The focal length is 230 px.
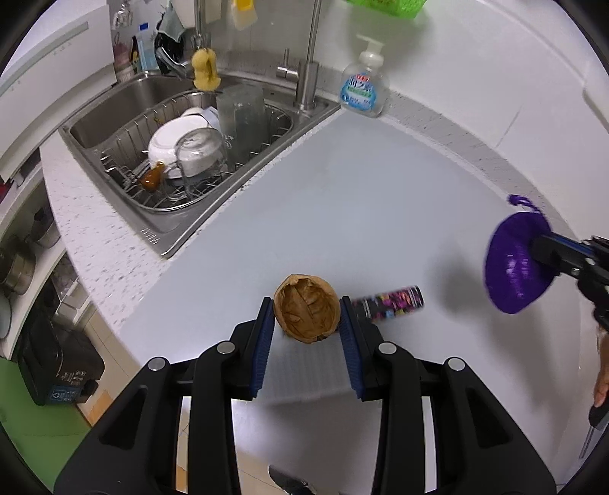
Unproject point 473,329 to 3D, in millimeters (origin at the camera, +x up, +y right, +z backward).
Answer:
(-91, 186, -196)

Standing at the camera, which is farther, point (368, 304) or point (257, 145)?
point (257, 145)

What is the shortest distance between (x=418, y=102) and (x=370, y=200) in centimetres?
26.1

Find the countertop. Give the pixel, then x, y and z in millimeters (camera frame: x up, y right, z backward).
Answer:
(343, 198), at (55, 44, -263)

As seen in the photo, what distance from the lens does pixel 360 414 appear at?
0.499 feet

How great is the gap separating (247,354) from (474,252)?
0.301 metres

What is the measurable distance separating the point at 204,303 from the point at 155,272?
0.208ft

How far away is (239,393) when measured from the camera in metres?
0.064

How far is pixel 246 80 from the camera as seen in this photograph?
1.402ft

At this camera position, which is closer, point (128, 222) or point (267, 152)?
point (128, 222)

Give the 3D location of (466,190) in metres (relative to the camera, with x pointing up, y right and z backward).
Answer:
(0.093, 0.267, -0.312)

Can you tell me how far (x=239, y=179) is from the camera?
254 millimetres

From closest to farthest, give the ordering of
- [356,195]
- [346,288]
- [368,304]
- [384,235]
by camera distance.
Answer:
[368,304]
[346,288]
[384,235]
[356,195]

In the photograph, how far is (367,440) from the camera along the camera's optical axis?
0.139 meters

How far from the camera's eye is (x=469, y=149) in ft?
1.111

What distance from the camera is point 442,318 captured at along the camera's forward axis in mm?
201

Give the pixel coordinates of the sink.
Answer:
(114,99)

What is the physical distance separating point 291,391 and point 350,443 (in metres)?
0.071

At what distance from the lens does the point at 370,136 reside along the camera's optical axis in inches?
13.51
